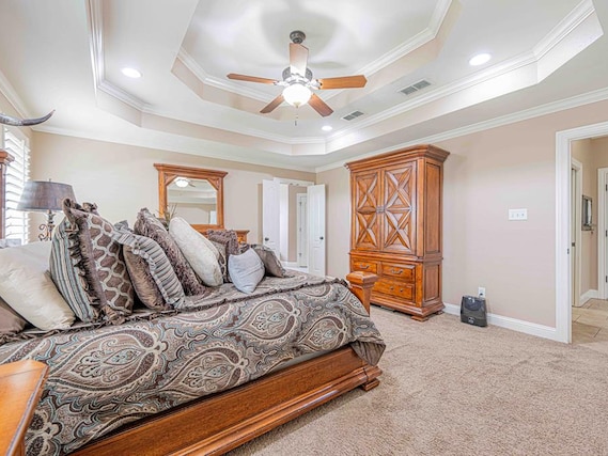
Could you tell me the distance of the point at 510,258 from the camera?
3133mm

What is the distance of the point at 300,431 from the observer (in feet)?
5.09

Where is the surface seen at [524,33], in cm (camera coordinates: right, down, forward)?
(174, -154, 221)

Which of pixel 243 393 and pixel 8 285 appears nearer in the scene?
pixel 8 285

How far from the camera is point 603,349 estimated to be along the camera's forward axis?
8.31 feet

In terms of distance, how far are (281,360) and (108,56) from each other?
2787 millimetres

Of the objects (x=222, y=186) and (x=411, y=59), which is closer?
(x=411, y=59)

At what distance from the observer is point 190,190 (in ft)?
14.4

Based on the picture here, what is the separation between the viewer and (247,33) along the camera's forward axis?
8.01ft

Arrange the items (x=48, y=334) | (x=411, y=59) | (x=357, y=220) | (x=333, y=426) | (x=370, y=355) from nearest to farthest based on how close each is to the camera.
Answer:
1. (x=48, y=334)
2. (x=333, y=426)
3. (x=370, y=355)
4. (x=411, y=59)
5. (x=357, y=220)

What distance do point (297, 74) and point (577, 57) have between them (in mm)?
2111

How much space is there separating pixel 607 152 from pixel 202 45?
5656mm

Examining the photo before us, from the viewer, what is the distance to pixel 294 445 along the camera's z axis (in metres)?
1.46

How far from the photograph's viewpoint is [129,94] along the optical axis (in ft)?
10.2

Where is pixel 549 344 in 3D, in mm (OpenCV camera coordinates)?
(2350, 1112, 2676)

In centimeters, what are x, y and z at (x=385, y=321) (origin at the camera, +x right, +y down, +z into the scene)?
(96, 111, 332)

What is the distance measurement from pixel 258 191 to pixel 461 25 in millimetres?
3692

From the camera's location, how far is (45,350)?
39.5 inches

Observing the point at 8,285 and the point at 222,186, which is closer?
the point at 8,285

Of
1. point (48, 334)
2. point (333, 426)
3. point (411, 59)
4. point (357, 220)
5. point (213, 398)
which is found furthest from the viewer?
point (357, 220)

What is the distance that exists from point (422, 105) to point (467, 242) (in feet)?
5.77

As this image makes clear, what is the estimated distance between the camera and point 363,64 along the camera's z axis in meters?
2.92

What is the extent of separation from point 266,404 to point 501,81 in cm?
334
